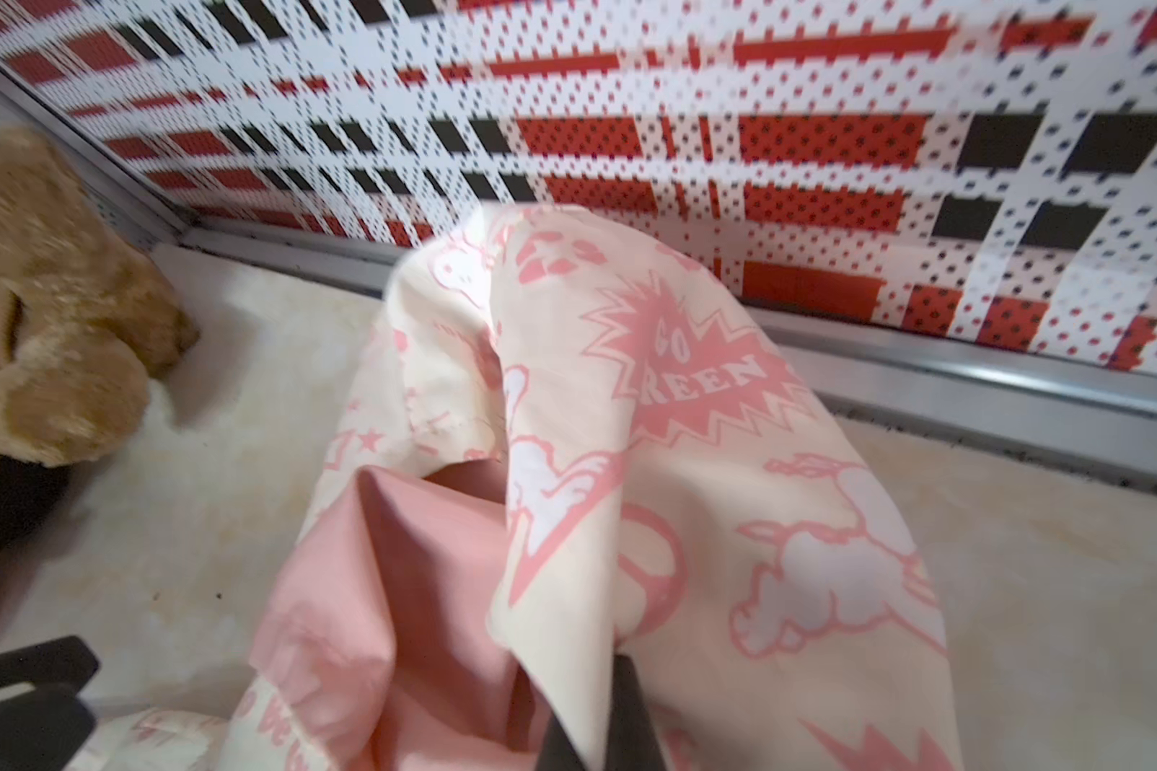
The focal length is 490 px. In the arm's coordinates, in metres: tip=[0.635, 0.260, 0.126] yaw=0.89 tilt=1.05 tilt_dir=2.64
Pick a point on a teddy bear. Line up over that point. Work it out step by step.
Teddy bear: at (47, 298)
Where the gripper would land: (595, 701)
Gap right in the image ≈ -0.370 m
Gap up in the image ≈ 0.215 m
Image right, in the arm's axes = (cos(yaw), sin(yaw)) = (cos(0.89), sin(0.89)) = (0.629, 0.777)
Image up, in the arm's axes = (-sin(yaw), cos(yaw)) = (-0.777, 0.629)
Move = gap right × image right + gap up × image up = -0.370 × (0.629, 0.777) + 0.215 × (-0.777, 0.629) = (-0.400, -0.152) m
Goal = tip + move = (0.635, 0.260) + (-0.400, -0.152) = (0.235, 0.108) m
Length of the move = √((-0.400)² + (-0.152)²) = 0.428 m
Lined up already (within 0.02 m)? 0.428 ≥ 0.02, so no
